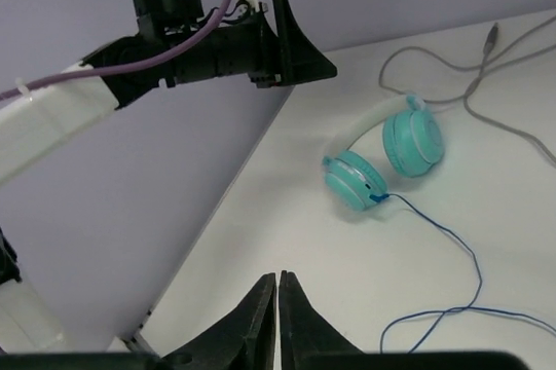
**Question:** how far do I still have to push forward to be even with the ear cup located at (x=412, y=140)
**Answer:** 31.0 centimeters.

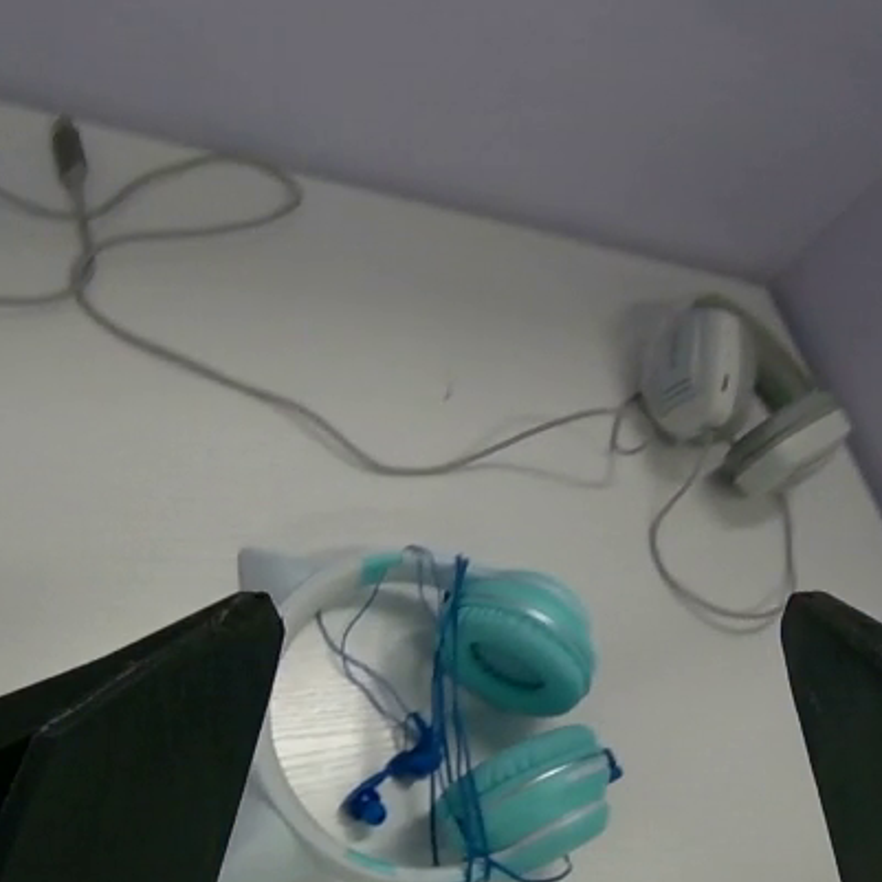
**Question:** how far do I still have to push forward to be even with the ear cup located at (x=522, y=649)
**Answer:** 14.0 centimeters.

